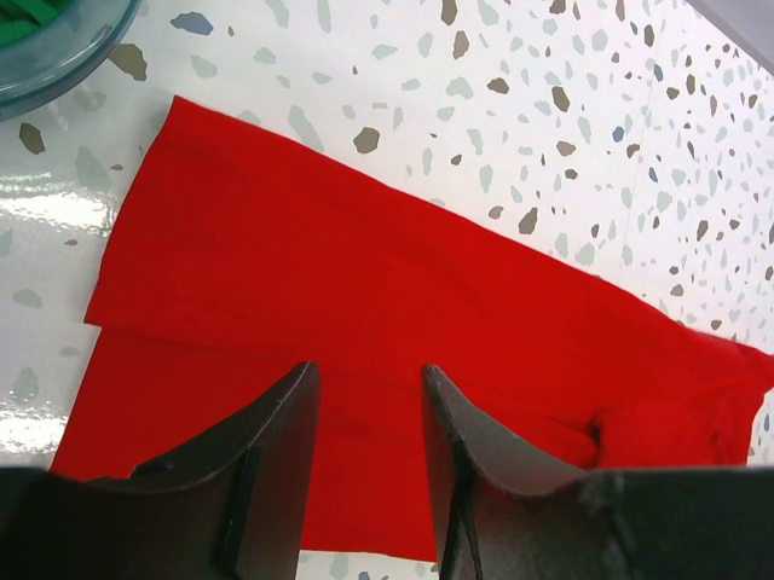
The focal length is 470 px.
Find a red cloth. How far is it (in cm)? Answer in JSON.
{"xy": [259, 256], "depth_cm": 26.1}
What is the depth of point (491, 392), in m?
0.342
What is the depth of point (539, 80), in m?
0.354
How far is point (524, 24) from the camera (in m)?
0.344
